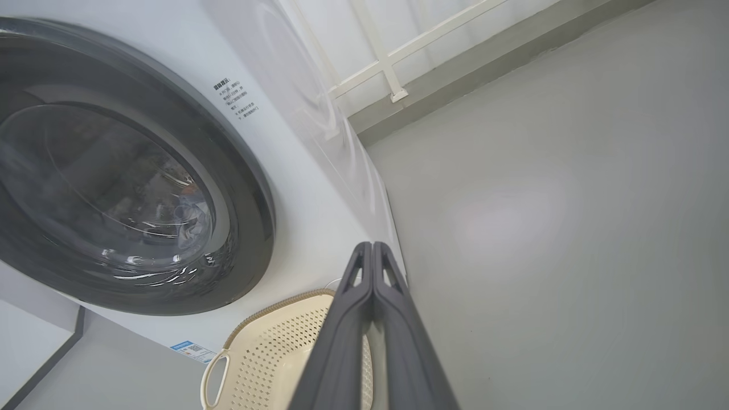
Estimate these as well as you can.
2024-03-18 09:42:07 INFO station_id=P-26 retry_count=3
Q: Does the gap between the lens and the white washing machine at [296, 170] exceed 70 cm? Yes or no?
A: No
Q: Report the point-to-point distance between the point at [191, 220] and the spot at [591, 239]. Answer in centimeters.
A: 75.6
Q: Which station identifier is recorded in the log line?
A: The recorded station identifier is P-26.
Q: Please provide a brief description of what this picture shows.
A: The picture shows a tilted view of a white front-loading washing machine beside a perforated cream basket on a grey floor, with a white railing in the background and a dark gripper in the foreground.
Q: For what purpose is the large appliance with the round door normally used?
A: It is normally used for washing laundry.
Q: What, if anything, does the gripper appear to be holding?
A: Nothing visible
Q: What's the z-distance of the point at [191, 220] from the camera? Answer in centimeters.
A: 54.7
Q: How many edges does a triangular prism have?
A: Nine edges
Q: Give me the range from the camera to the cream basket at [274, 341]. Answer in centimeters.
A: 63.2
